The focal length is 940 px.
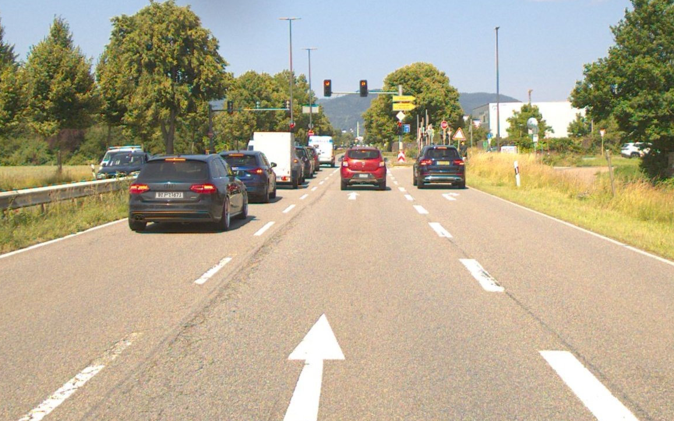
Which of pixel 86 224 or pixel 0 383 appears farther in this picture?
pixel 86 224

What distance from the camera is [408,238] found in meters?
16.4

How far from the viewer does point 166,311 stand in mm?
9143

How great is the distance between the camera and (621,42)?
143 ft

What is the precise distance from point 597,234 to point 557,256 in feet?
12.0

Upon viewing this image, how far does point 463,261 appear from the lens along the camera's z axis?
12.9 m

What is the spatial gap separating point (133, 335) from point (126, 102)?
238 ft

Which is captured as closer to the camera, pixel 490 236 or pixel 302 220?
pixel 490 236

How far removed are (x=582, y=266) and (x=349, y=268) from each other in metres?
3.11

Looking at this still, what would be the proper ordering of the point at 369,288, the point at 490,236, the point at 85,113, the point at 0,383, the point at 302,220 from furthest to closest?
the point at 85,113 → the point at 302,220 → the point at 490,236 → the point at 369,288 → the point at 0,383

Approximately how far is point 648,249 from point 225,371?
9.47 m

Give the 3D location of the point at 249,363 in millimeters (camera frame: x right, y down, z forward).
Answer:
(-642, 1067, 7031)

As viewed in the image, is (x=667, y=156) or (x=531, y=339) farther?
(x=667, y=156)

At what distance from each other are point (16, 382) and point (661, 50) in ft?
134

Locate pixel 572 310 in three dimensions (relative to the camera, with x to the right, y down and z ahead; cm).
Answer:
(229, 93, 912)

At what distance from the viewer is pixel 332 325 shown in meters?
8.37

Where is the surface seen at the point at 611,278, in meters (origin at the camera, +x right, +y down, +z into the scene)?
(3.31, 0.78, 11.24)

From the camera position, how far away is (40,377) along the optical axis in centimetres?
654

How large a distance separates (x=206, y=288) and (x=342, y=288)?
1505mm

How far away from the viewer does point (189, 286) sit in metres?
10.8

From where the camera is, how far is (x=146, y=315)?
903 centimetres

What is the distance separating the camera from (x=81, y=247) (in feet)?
50.0

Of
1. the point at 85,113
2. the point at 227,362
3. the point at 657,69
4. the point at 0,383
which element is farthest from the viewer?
the point at 85,113
